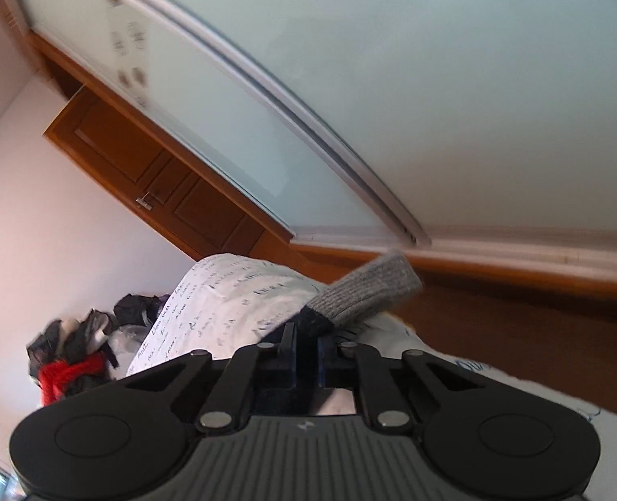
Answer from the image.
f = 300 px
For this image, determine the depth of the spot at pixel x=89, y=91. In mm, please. 1819 mm from the camera.
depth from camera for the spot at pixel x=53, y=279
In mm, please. Depth: 1775 mm.
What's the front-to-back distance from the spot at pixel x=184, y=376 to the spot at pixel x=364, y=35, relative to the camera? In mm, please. 285 mm behind.
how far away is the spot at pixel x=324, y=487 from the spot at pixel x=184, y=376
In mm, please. ~50 mm
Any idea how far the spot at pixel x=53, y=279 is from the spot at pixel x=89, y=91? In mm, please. Around 1617 mm, point to point.
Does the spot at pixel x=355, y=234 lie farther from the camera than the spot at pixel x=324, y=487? Yes.
